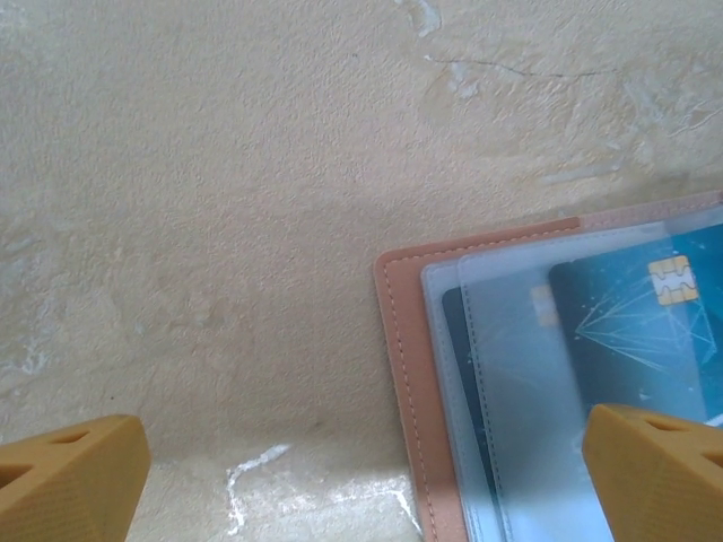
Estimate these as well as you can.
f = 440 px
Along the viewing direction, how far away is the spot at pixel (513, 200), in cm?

Estimated at 12.5 cm.

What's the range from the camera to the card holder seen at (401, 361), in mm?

Roughly 124 mm.

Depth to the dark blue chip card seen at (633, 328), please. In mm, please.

Around 118 mm.

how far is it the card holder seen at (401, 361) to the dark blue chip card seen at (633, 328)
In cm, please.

Around 6.3 cm.

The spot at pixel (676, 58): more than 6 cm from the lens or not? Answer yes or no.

yes

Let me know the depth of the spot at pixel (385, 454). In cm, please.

Roughly 12.3 cm from the viewpoint.

